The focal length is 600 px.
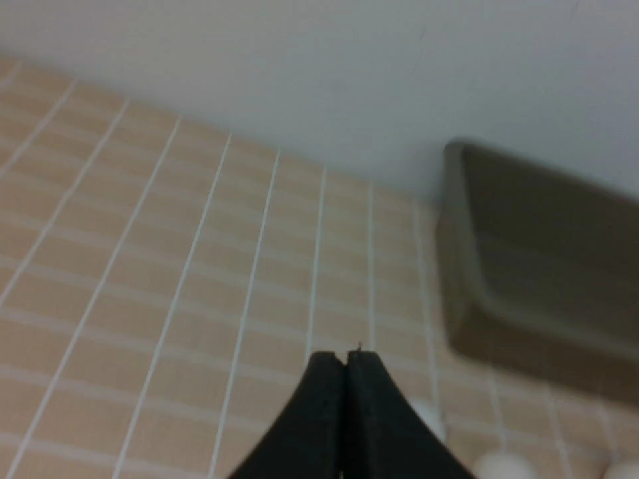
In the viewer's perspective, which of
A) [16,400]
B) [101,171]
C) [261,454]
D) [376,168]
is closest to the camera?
[261,454]

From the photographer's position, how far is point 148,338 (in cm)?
39.2

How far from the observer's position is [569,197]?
22.39 inches

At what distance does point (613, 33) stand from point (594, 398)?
0.987 ft

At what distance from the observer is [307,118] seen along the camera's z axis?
57.7 cm

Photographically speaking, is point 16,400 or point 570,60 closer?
point 16,400

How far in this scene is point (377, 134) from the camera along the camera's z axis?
0.580 meters

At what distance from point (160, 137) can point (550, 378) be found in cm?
39.5

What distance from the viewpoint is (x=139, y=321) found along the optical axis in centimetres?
40.0

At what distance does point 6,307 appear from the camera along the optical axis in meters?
0.375

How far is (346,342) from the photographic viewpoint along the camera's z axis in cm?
44.9

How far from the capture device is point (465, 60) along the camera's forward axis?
0.521 meters

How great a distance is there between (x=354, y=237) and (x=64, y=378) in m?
0.279

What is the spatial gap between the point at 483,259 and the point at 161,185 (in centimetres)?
31.3

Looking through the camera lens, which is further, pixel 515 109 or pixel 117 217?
pixel 515 109

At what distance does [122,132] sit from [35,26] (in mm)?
120

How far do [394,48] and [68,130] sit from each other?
0.289 meters

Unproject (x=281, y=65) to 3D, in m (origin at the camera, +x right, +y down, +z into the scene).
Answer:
(-0.034, -0.156, 0.543)

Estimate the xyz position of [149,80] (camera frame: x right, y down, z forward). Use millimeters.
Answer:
(-159, -149, 570)

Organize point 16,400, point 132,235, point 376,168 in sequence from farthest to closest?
point 376,168
point 132,235
point 16,400

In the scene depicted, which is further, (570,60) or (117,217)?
(570,60)

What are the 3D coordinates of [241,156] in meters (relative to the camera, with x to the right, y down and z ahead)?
(-0.075, -0.080, 0.583)

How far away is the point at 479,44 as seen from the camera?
51.0 cm
